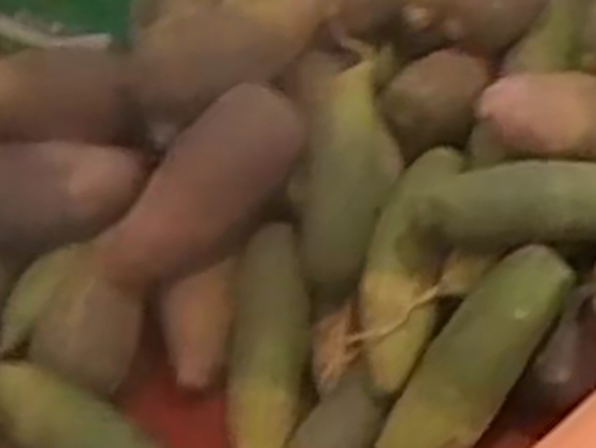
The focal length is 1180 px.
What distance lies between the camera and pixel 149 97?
903 mm

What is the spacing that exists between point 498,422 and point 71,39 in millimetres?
449

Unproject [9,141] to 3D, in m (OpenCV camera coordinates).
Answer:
(-0.229, -0.065, 0.930)

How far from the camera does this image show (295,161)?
90.5 cm

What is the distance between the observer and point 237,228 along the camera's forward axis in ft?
2.963

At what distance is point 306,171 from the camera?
91.4cm

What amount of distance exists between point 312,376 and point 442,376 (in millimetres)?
122

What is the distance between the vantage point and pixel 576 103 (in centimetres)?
83.1

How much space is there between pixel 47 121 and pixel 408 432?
14.49 inches

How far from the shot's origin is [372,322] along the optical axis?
80.2 cm

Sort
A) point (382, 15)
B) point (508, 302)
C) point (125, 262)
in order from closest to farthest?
point (508, 302)
point (125, 262)
point (382, 15)

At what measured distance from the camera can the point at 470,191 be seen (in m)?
0.784

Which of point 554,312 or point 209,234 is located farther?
point 209,234

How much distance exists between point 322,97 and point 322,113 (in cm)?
2.8

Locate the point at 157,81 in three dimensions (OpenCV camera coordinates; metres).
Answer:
(-0.107, -0.108, 0.892)

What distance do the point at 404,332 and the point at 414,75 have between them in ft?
0.754

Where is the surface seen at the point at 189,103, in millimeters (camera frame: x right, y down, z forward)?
(-85, -94, 918)

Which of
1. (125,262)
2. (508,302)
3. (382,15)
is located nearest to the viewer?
(508,302)

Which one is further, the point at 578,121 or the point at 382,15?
the point at 382,15

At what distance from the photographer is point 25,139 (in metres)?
0.932

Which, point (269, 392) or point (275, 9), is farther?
point (275, 9)

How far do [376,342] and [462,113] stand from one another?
0.722 ft

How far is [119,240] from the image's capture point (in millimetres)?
872
